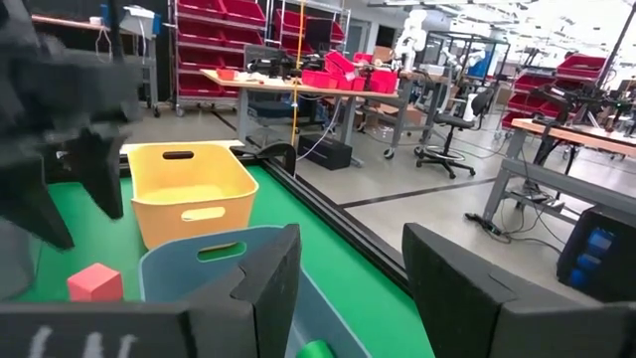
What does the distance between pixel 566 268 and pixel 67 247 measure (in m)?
2.584

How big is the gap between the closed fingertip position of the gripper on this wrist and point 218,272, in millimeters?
221

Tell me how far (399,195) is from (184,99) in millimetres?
2565

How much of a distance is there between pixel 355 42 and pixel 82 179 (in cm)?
503.0

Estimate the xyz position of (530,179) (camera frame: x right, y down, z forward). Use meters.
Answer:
(1.486, -0.008, 2.247)

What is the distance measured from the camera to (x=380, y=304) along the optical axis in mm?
345

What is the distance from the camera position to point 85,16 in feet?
9.995

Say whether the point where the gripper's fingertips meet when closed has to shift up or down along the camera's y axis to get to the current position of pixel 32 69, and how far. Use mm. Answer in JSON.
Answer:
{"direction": "up", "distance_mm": 90}

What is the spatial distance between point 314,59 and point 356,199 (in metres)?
1.399

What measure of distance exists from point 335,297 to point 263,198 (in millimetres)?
232

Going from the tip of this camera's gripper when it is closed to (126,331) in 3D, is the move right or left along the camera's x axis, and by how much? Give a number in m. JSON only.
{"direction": "left", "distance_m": 0.032}

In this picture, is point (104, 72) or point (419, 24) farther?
point (419, 24)

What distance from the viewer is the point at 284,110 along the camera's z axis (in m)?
3.081

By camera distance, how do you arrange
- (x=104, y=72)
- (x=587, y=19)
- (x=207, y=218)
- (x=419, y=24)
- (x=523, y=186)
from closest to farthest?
(x=104, y=72), (x=207, y=218), (x=523, y=186), (x=419, y=24), (x=587, y=19)

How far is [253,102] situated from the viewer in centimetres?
293.0

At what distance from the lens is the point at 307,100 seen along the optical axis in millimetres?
3540

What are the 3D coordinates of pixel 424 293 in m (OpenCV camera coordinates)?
(0.029, 0.031, 0.087)

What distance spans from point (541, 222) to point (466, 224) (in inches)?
29.44

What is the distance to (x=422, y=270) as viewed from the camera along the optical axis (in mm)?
88

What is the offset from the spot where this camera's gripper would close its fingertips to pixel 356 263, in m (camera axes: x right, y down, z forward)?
(0.036, 0.085, 0.295)

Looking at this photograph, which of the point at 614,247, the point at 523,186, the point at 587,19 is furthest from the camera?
the point at 587,19

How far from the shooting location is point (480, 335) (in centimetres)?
6.2

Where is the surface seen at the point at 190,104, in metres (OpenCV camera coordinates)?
(-1.523, -0.892, 3.768)

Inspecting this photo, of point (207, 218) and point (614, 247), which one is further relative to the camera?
point (614, 247)

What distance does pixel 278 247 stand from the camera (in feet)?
0.274

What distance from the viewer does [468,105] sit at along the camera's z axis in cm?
334.1
